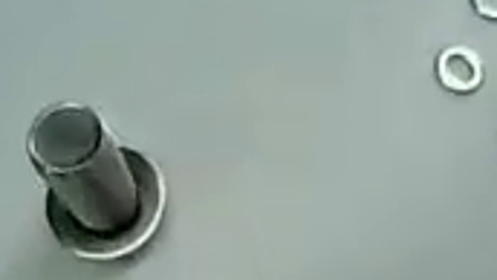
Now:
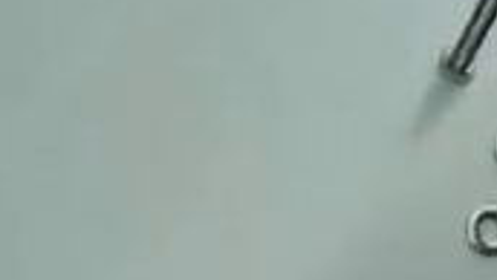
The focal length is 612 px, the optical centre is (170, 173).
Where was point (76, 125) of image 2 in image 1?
out of view
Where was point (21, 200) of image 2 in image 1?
out of view
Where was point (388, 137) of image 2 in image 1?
out of view
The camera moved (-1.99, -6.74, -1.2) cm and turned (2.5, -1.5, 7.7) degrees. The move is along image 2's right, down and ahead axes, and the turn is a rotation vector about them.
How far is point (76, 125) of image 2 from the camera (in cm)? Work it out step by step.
Match in image 1: out of view, so can't triangulate
Estimated depth ≈ 26.3 cm
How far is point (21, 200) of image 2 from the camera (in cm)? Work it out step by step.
Match in image 1: out of view, so can't triangulate
Estimated depth ≈ 25.5 cm
